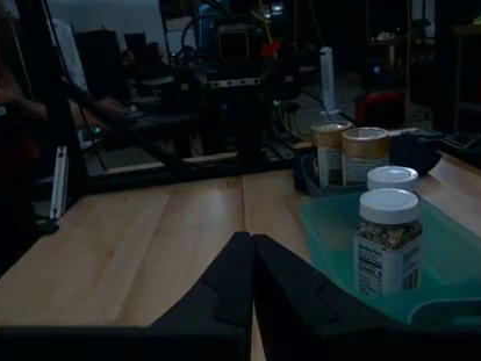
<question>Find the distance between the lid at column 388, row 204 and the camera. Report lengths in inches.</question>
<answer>12 in or so.</answer>
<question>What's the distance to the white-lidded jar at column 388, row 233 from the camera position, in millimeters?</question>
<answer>Depth: 295 mm.</answer>
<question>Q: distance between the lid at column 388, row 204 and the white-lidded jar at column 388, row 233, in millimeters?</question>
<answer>I'd say 23 mm.</answer>
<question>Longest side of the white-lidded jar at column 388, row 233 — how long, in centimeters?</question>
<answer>Probably 9 cm.</answer>
